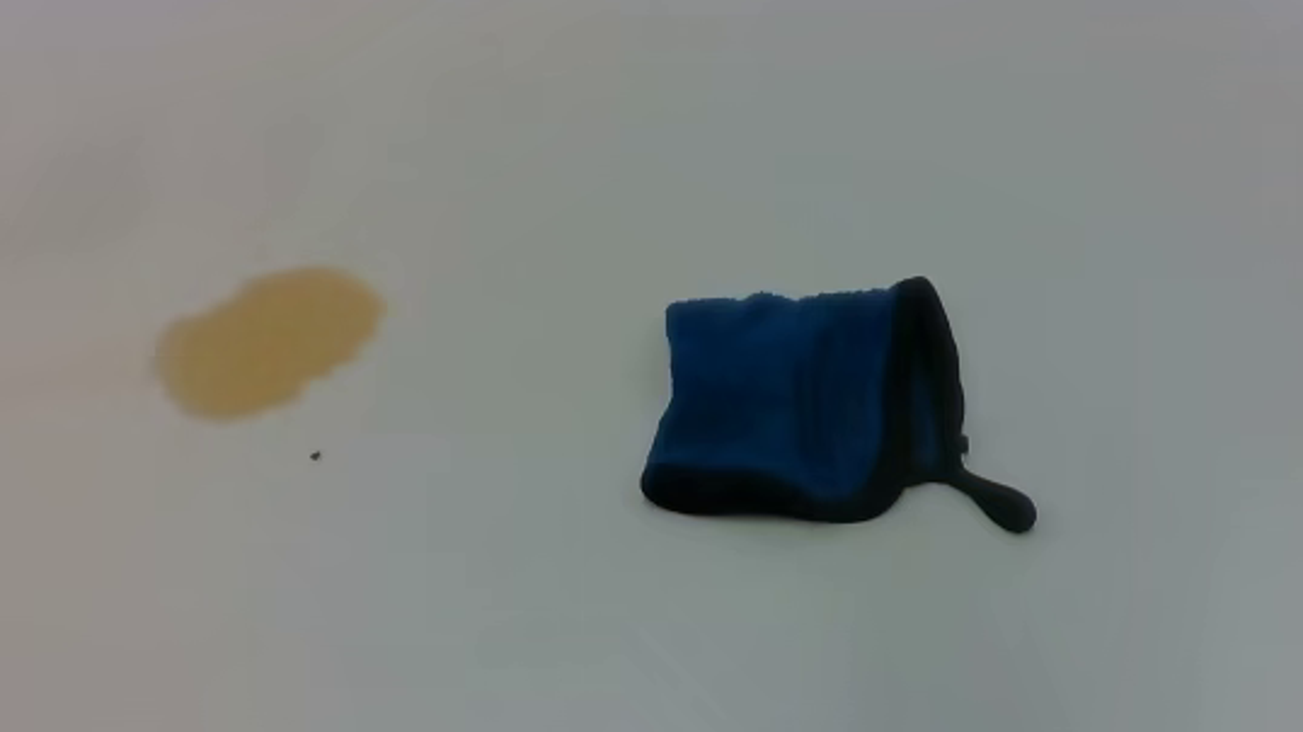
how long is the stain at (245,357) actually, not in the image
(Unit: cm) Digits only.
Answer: 9.2
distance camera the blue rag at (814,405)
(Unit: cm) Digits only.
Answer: 57.6
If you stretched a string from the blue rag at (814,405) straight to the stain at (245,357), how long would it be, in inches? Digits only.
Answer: 9.4
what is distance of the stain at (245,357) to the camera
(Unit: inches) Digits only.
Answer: 24.2
